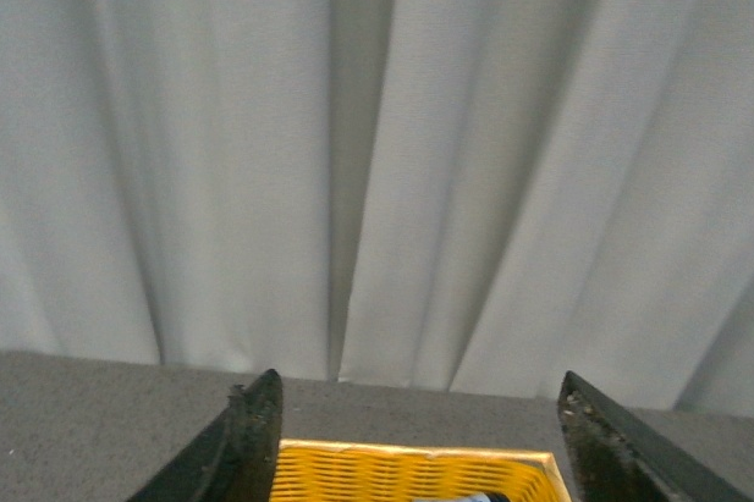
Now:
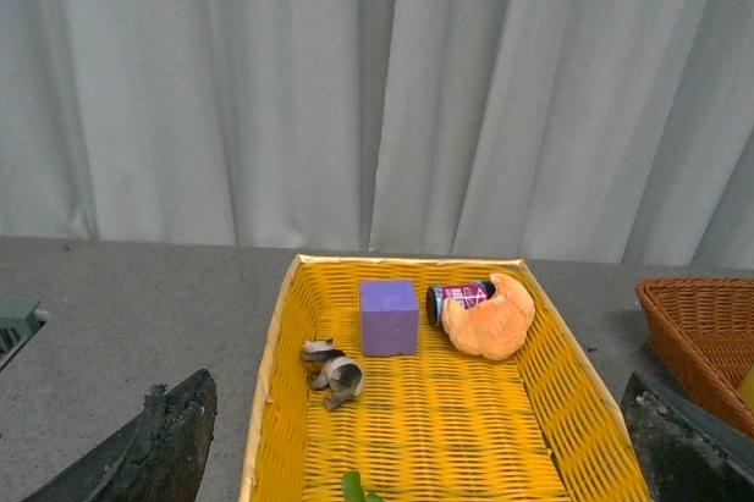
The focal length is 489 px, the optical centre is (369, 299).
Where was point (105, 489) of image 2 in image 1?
on the gripper
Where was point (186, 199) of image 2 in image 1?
[84, 309]
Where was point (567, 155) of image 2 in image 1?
[621, 284]
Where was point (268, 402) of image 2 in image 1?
out of view
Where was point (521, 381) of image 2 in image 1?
out of view
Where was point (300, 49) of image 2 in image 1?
[236, 128]
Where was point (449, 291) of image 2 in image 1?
out of view
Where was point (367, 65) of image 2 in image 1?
[341, 150]
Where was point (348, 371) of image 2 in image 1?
out of view
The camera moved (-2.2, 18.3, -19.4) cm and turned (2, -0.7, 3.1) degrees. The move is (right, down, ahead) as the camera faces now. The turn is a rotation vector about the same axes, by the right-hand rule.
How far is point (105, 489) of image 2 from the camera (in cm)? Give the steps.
Match in image 1: it moves with the camera, so can't triangulate
Estimated depth ≈ 6.6 cm
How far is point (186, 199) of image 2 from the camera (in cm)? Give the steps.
Match in image 1: (84, 309)
Lens distortion: small
Without the rotation = (84, 309) rotated by (-2, 0.7, -3.1) degrees = (93, 341)
Shift in y = 341 - 199 = 142 px
Pixels from centre = 341 - 299 = 42 px
Depth = (focal length × move down - pixels from centre × move ahead) / shift = (489 × 18.3 - 42 × (-19.4)) / 142 = (8948.7 - (-814.8)) / 142 = 9763.5 / 142 = 68.8 cm
